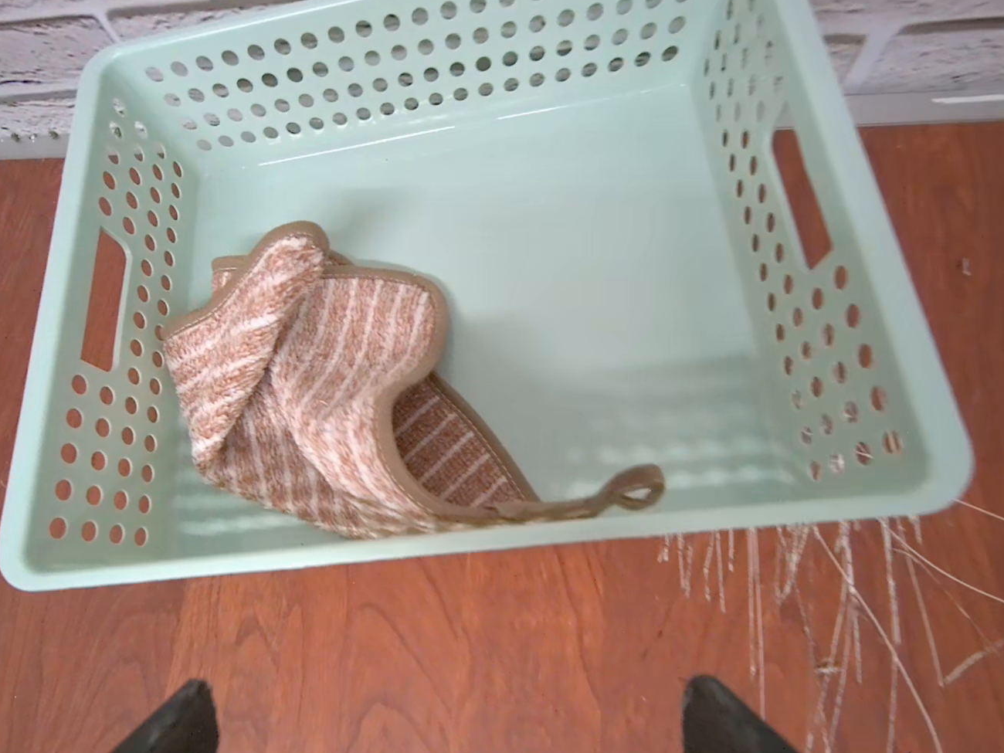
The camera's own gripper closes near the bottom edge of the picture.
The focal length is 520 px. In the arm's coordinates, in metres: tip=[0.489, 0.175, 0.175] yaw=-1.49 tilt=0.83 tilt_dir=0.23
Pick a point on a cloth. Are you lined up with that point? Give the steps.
Cloth: at (299, 384)
Spot straight below the gripper: (515, 659)
Error right in the image ≈ -0.097 m
Error up in the image ≈ 0.114 m
Image right, in the arm's axes = (cos(yaw), sin(yaw)) = (cos(-1.49), sin(-1.49)) = (0.081, -0.997)
Image up, in the arm's axes = (-sin(yaw), cos(yaw)) = (0.997, 0.081)
Move = error right * image right + error up * image up = -0.097 * (0.081, -0.997) + 0.114 * (0.997, 0.081) = (0.106, 0.106) m
New position = tip + move = (0.489, 0.175) + (0.106, 0.106) = (0.595, 0.281) m
Length of the move = sqrt(0.106^2 + 0.106^2) = 0.150 m
Lined up (within 0.02 m)? 0.150 >= 0.02, so no
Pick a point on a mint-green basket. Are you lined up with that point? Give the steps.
Mint-green basket: at (604, 300)
Spot straight below the gripper: (515, 659)
Error right in the image ≈ 0.054 m
Error up in the image ≈ 0.166 m
Image right, in the arm's axes = (cos(yaw), sin(yaw)) = (cos(-1.49), sin(-1.49)) = (0.081, -0.997)
Image up, in the arm's axes = (-sin(yaw), cos(yaw)) = (0.997, 0.081)
Move = error right * image right + error up * image up = 0.054 * (0.081, -0.997) + 0.166 * (0.997, 0.081) = (0.170, -0.040) m
New position = tip + move = (0.489, 0.175) + (0.170, -0.040) = (0.659, 0.135) m
Length of the move = sqrt(0.170^2 + (-0.040)^2) = 0.175 m
Lined up (within 0.02 m)? 0.175 >= 0.02, so no
